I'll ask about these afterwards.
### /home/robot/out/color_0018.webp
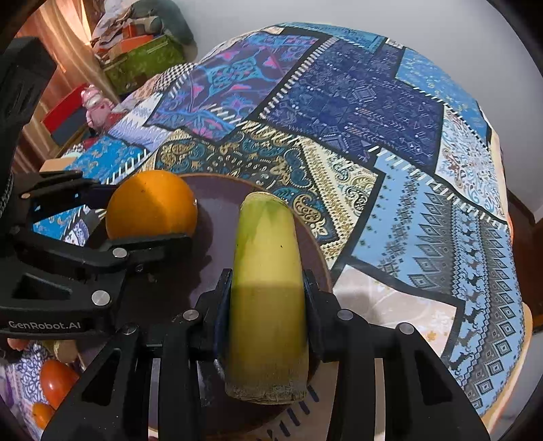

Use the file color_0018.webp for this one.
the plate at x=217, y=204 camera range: 6.2 in
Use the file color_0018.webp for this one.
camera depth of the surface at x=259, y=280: 3.7 in
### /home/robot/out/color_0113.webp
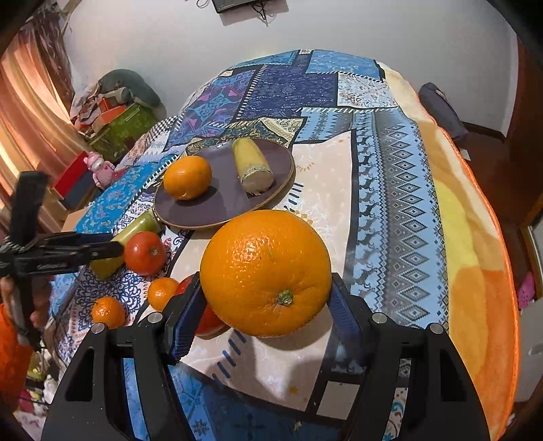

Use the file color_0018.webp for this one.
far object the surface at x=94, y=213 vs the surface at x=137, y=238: the surface at x=94, y=213
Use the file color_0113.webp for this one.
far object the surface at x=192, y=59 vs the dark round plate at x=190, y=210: the surface at x=192, y=59
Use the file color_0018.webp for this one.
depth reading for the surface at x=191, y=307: 5.0 in
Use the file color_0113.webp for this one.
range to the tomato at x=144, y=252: 7.2 in
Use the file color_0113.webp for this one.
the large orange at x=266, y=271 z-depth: 3.6 in
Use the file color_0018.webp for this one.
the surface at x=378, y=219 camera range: 5.9 in
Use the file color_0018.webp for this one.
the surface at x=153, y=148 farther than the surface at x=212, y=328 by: 6.1 in
